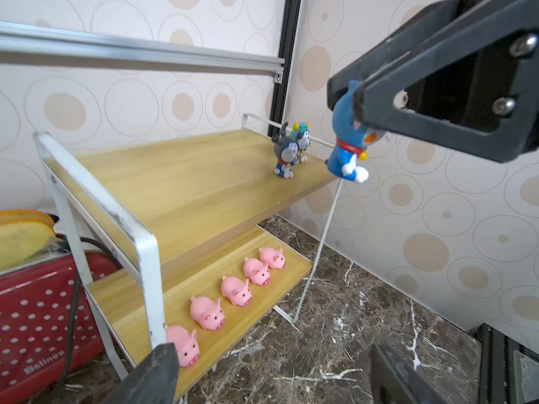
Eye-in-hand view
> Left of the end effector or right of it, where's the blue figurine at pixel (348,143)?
right
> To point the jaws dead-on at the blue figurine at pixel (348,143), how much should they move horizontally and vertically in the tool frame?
4.0 cm to the right and 6.3 cm up
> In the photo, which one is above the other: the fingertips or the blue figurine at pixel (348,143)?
the blue figurine at pixel (348,143)
